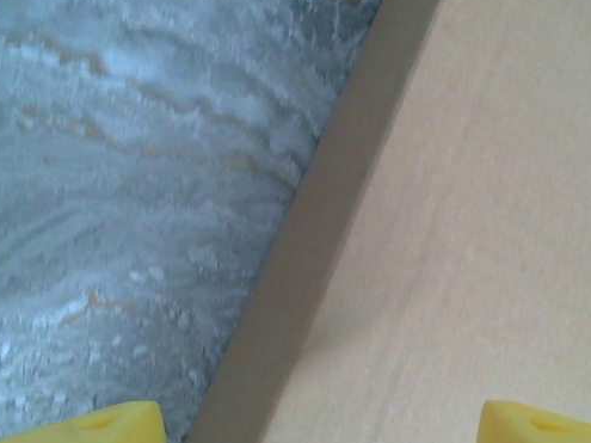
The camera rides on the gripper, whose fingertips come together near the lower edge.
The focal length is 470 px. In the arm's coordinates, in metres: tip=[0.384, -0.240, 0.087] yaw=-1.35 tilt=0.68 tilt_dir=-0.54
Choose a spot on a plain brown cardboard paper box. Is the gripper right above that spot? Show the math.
Plain brown cardboard paper box: at (481, 244)
Going straight down, the gripper lands at: (246, 381)
Gap right in the picture ≈ 0.065 m
Gap up in the picture ≈ 0.039 m
Picture right, in the arm's axes = (cos(yaw), sin(yaw)) = (cos(-1.35), sin(-1.35)) = (0.219, -0.976)
Picture up, in the arm's axes = (-sin(yaw), cos(yaw)) = (0.976, 0.219)
Move = gap right * picture right + gap up * picture up = 0.065 * (0.219, -0.976) + 0.039 * (0.976, 0.219) = (0.052, -0.055) m
New position = tip + move = (0.384, -0.240) + (0.052, -0.055) = (0.436, -0.295) m
Length of the move = sqrt(0.052^2 + (-0.055)^2) = 0.076 m
Lined up (within 0.02 m)? 0.076 >= 0.02, so no
